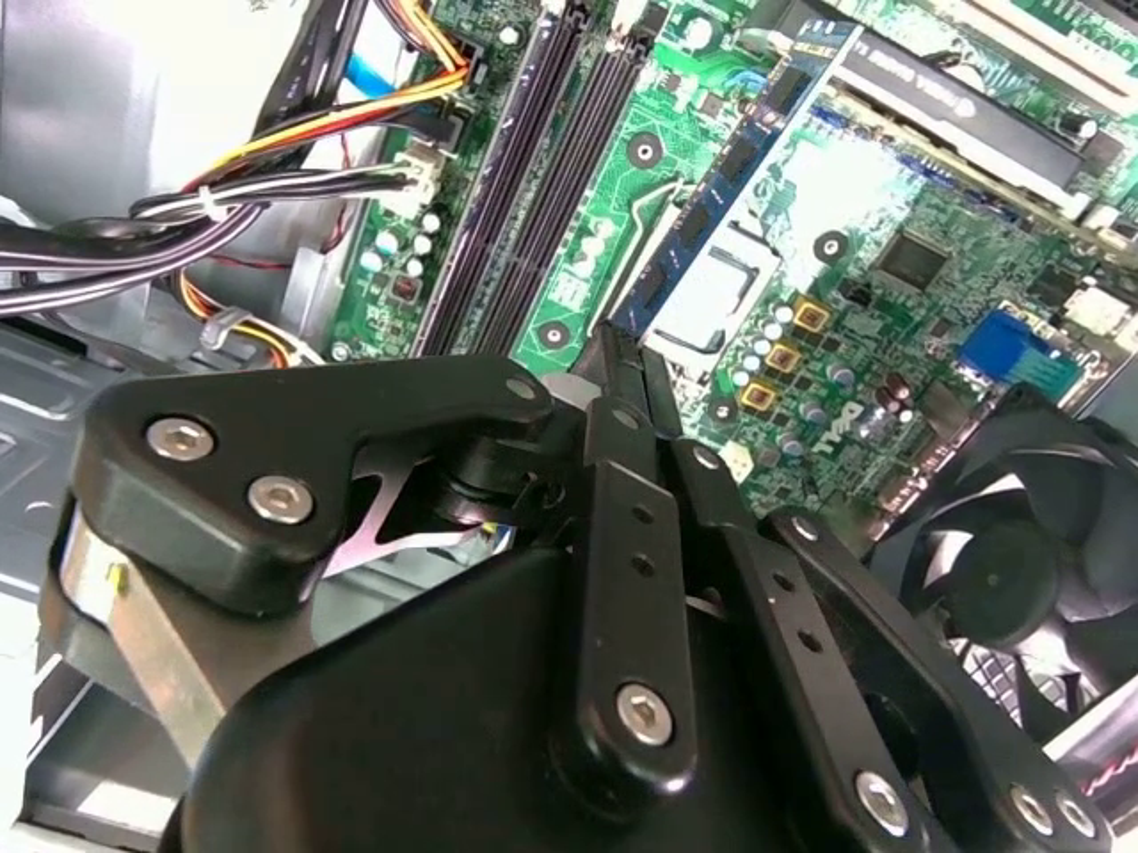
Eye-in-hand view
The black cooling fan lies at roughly 194 mm from the camera.
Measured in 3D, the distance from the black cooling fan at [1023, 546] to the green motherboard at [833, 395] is 99 mm.
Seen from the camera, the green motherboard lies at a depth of 280 mm.
